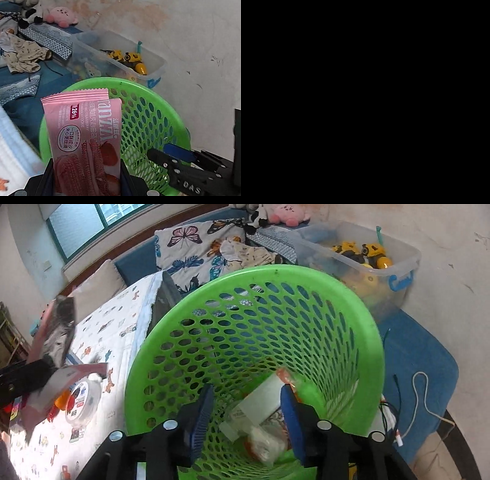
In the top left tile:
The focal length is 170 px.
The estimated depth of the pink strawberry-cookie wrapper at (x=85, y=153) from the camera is 9.4 centimeters.
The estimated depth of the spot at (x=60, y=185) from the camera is 8.6 centimeters.
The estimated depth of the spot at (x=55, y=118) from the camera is 9.6 centimeters.
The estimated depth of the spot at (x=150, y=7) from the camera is 78.9 centimeters.
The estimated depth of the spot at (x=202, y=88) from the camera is 81.1 centimeters.
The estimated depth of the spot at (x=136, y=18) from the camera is 86.0 centimeters.
